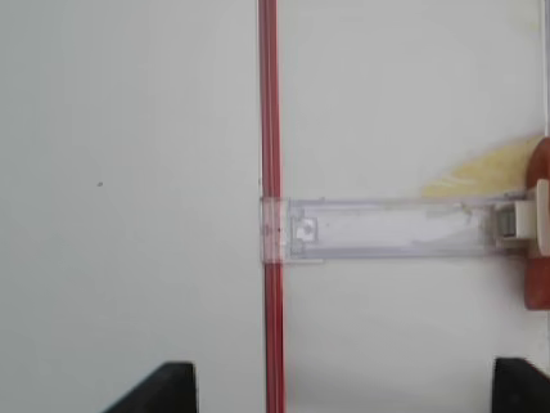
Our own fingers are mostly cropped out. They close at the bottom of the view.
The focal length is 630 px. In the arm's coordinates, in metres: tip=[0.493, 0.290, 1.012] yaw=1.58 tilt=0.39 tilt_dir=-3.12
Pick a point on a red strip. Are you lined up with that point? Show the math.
Red strip: at (269, 54)
Where the gripper would land: (341, 315)
Offset right in the picture ≈ -0.041 m
Offset up in the picture ≈ 0.152 m
Picture right, in the arm's axes = (cos(yaw), sin(yaw)) = (cos(1.58), sin(1.58)) = (-0.009, 1.000)
Picture up, in the arm's axes = (-sin(yaw), cos(yaw)) = (-1.000, -0.009)
Move = offset right × picture right + offset up × picture up = -0.041 × (-0.009, 1.000) + 0.152 × (-1.000, -0.009) = (-0.152, -0.042) m
Goal = tip + move = (0.493, 0.290) + (-0.152, -0.042) = (0.341, 0.248) m
Length of the move = √((-0.152)² + (-0.042)²) = 0.158 m
Lined up (within 0.02 m)? 0.158 ≥ 0.02, so no
